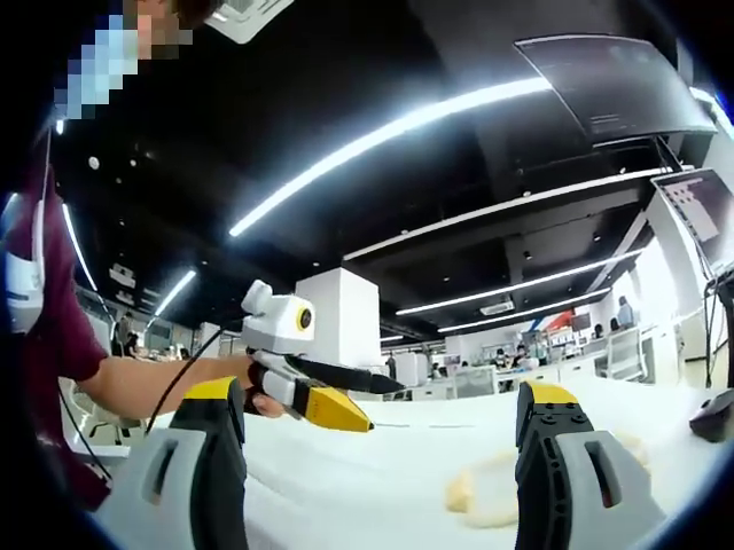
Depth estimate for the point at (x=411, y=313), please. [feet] 16.5 feet
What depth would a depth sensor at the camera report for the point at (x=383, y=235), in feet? 11.0 feet
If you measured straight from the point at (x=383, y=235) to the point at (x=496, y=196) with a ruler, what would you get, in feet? 5.3 feet
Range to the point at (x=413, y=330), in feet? 16.3 feet
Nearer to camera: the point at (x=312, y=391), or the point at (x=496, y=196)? The point at (x=312, y=391)
